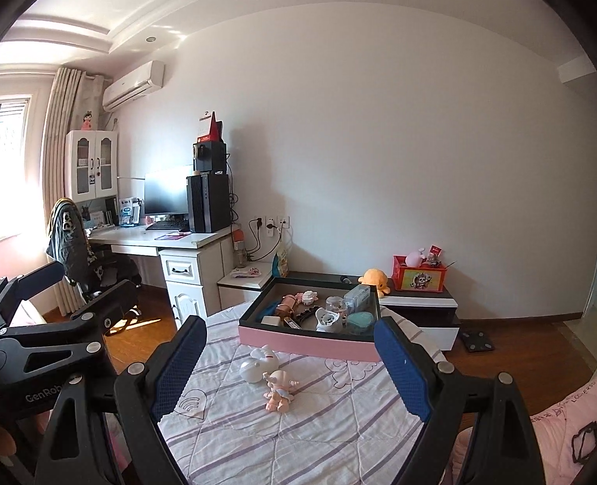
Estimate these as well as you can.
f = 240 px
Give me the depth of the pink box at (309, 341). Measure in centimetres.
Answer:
41.5 centimetres
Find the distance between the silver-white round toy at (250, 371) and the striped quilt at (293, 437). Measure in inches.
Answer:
5.1 inches
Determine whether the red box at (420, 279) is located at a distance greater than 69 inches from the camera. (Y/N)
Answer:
N
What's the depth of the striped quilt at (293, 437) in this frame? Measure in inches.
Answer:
9.6 inches
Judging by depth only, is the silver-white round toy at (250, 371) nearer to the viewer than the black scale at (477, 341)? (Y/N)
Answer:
Y
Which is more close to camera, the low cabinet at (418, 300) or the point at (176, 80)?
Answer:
the low cabinet at (418, 300)
